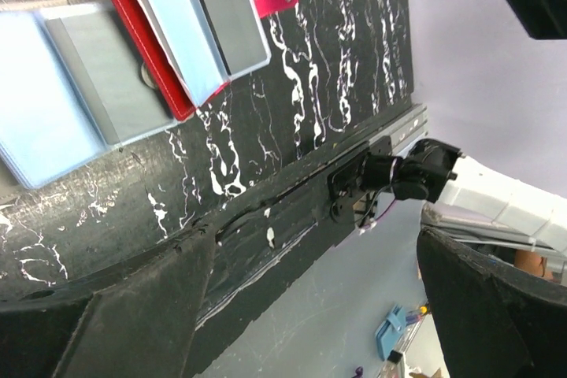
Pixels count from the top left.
the card holder seen at (46, 141) lateral side ... left
fingertips to the card holder seen at (46, 141) along approach axis ... 7.7cm
